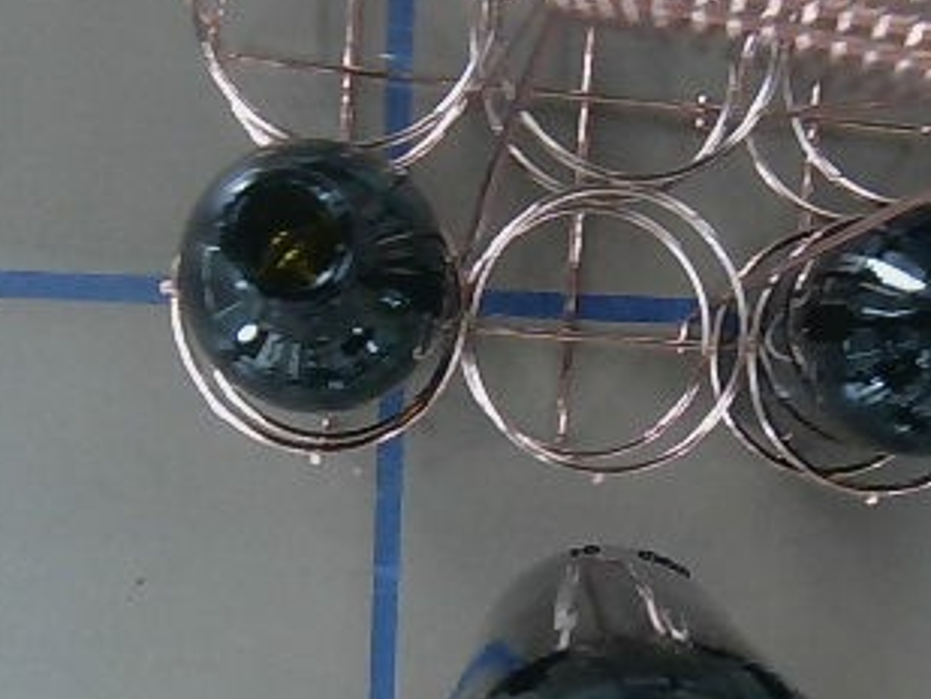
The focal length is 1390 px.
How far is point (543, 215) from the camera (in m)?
0.477
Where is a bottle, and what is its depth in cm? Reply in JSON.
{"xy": [311, 263], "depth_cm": 27.2}
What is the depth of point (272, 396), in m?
0.368
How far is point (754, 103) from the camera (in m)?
0.515
